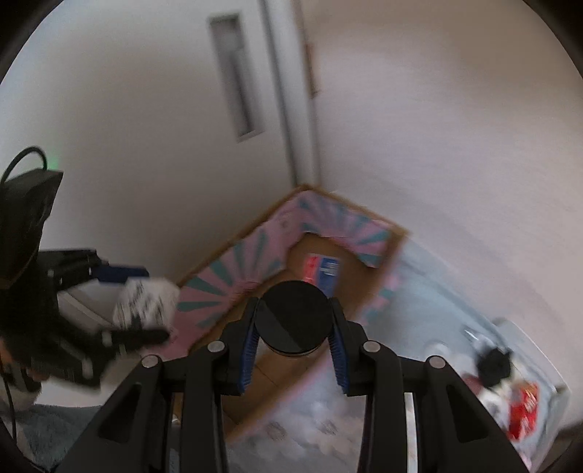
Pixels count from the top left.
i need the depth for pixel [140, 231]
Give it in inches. 10 inches
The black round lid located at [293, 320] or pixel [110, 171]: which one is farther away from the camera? pixel [110, 171]
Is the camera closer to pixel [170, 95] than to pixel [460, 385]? no
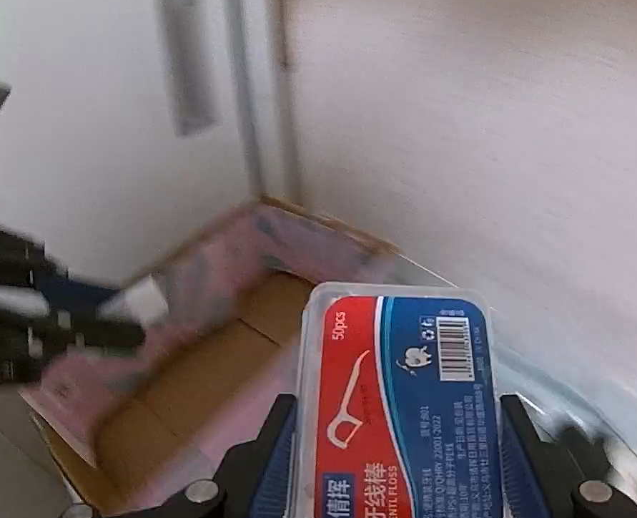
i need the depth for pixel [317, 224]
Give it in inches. 17 inches
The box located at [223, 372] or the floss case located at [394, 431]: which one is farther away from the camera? the box
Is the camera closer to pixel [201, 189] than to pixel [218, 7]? no
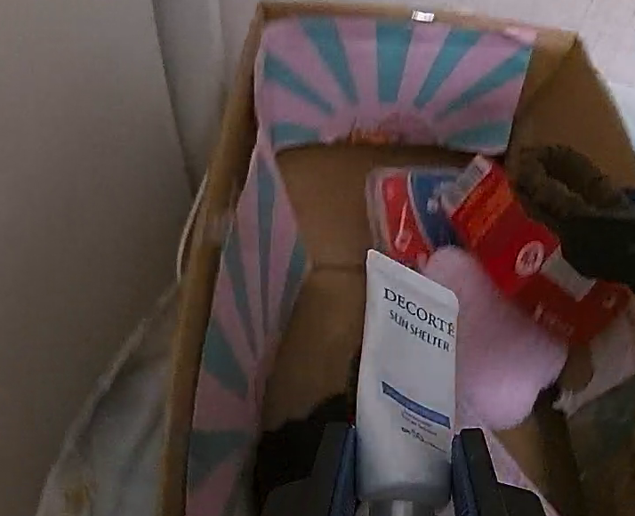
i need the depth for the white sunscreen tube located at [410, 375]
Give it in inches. 5 inches
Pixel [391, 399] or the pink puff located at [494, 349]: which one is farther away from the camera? the pink puff located at [494, 349]
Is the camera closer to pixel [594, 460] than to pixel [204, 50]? yes
